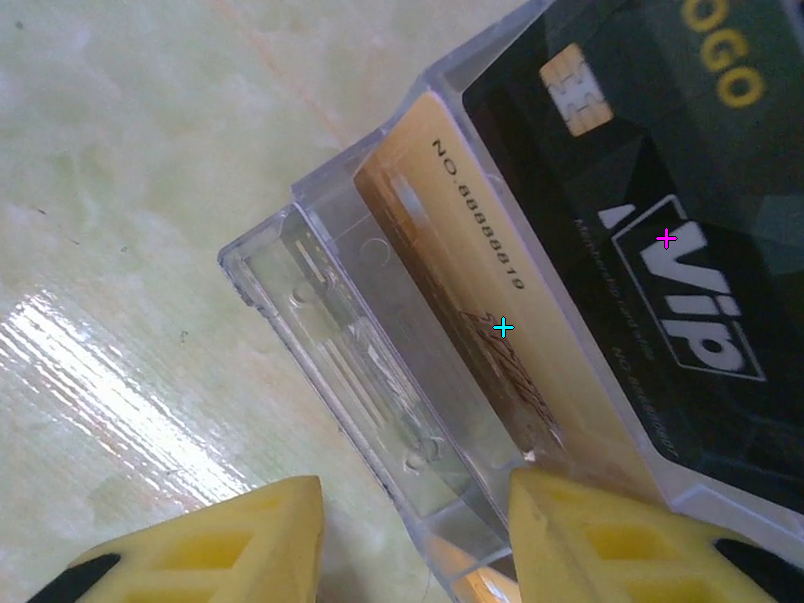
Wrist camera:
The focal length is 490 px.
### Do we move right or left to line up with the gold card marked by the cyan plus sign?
right

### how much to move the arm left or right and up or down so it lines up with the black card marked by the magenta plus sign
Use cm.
right by 3.4 cm; up by 5.2 cm

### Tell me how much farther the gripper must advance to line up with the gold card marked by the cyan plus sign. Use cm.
0.8 cm

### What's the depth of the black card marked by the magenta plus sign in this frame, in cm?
6.7 cm

